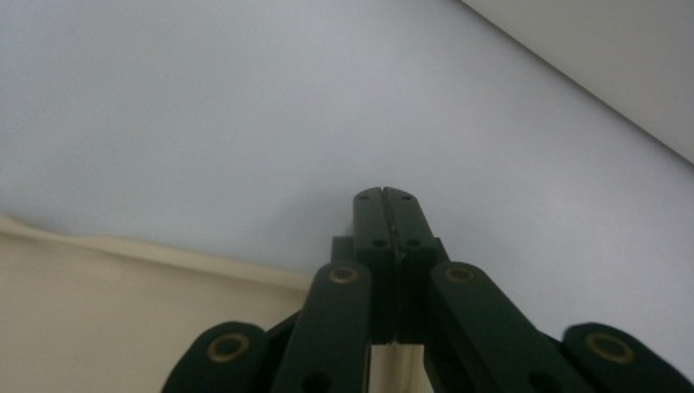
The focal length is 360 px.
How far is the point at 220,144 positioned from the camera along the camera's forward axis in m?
0.11

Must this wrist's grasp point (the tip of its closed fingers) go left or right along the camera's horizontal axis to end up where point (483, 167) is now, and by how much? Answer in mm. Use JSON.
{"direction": "right", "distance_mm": 37}

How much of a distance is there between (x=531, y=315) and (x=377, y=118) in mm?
78

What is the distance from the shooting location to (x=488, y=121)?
0.14m

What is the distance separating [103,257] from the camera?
0.08 meters

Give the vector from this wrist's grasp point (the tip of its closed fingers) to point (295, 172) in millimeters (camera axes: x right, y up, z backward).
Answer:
(-26, 15, -2)

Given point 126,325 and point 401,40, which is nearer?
point 126,325

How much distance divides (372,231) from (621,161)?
130 mm

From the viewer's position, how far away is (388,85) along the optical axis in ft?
0.44

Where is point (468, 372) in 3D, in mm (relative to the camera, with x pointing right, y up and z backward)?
(18, -26, -53)

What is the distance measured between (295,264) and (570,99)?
13.7cm

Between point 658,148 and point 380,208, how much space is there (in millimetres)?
145

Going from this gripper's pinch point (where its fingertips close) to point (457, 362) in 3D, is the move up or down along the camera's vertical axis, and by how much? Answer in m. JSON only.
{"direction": "down", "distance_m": 0.021}

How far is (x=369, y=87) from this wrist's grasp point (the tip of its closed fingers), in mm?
51

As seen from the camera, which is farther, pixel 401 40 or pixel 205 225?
pixel 401 40

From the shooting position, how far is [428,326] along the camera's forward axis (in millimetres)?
74

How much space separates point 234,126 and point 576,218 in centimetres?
13.0

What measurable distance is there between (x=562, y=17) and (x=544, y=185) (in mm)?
63

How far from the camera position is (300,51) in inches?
5.07

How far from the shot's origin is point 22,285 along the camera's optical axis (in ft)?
0.25

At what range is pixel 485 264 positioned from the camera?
0.10 m

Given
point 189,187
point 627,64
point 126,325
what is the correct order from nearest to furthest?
point 126,325
point 189,187
point 627,64

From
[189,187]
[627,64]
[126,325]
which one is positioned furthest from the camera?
[627,64]

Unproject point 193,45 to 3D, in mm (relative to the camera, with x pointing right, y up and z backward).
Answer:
(-52, 51, -120)

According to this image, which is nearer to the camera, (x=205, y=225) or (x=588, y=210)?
(x=205, y=225)

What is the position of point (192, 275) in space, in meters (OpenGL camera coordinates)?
(-0.037, -0.019, -0.085)

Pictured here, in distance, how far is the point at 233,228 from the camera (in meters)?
0.10
